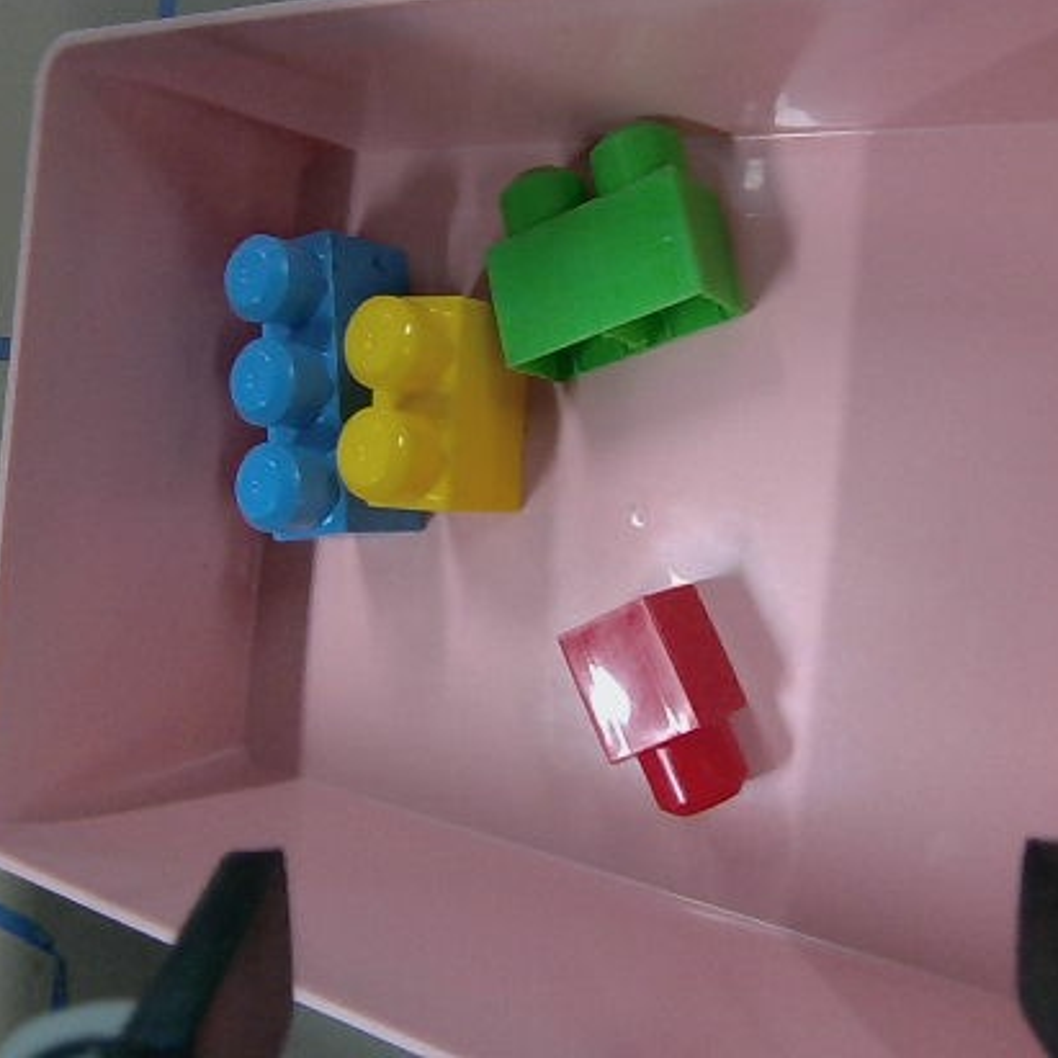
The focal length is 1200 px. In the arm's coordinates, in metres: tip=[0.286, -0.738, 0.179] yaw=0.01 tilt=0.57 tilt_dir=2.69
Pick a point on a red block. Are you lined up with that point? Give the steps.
Red block: pixel (660, 686)
Spot straight below the gripper: (948, 732)
Error right in the picture ≈ -0.067 m
Error up in the picture ≈ 0.014 m
Picture right, in the arm's axes = (cos(yaw), sin(yaw)) = (cos(0.01), sin(0.01)) = (1.000, 0.010)
Picture up, in the arm's axes = (-sin(yaw), cos(yaw)) = (-0.010, 1.000)
Move = error right × picture right + error up × picture up = -0.067 × (1.000, 0.010) + 0.014 × (-0.010, 1.000) = (-0.067, 0.013) m
Goal = tip + move = (0.286, -0.738) + (-0.067, 0.013) = (0.219, -0.725) m
Length of the move = √((-0.067)² + 0.013²) = 0.068 m
Lined up (within 0.02 m)? 0.068 ≥ 0.02, so no
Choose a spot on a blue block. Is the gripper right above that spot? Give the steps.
Blue block: pixel (299, 287)
Spot straight below the gripper: (948, 732)
Error right in the picture ≈ -0.168 m
Error up in the picture ≈ 0.131 m
Picture right, in the arm's axes = (cos(yaw), sin(yaw)) = (cos(0.01), sin(0.01)) = (1.000, 0.010)
Picture up, in the arm's axes = (-sin(yaw), cos(yaw)) = (-0.010, 1.000)
Move = error right × picture right + error up × picture up = -0.168 × (1.000, 0.010) + 0.131 × (-0.010, 1.000) = (-0.169, 0.129) m
Goal = tip + move = (0.286, -0.738) + (-0.169, 0.129) = (0.117, -0.609) m
Length of the move = √((-0.169)² + 0.129²) = 0.213 m
Lined up (within 0.02 m)? 0.213 ≥ 0.02, so no
